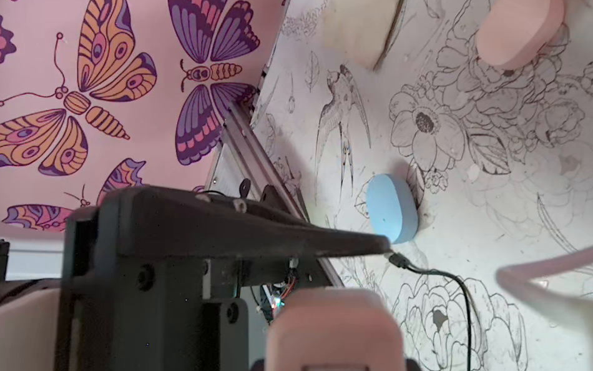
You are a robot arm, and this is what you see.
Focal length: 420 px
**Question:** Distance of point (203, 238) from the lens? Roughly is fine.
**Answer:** Close to 13 centimeters.

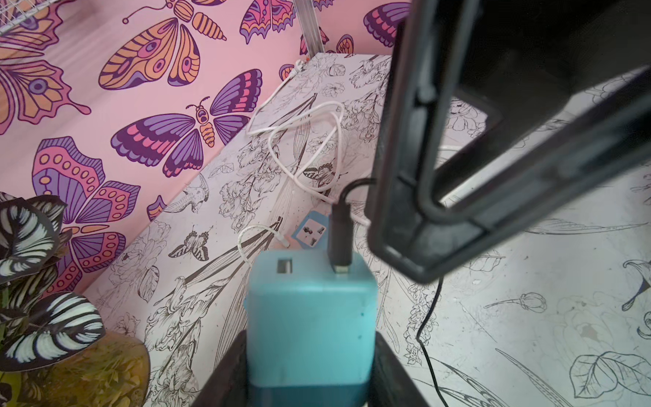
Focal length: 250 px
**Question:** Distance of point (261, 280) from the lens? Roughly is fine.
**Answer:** Close to 7 centimeters.

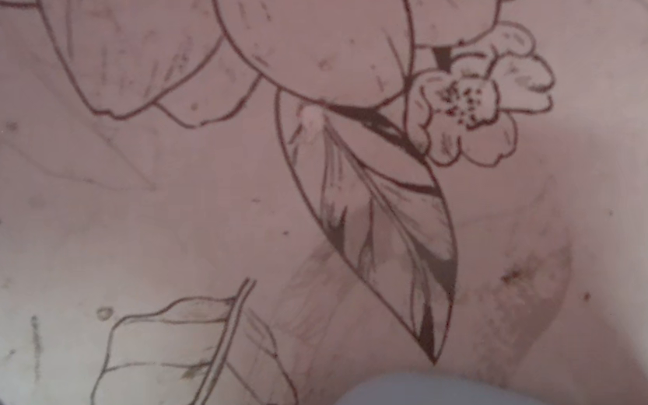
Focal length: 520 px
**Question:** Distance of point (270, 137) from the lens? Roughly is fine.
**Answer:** Close to 9 centimeters.

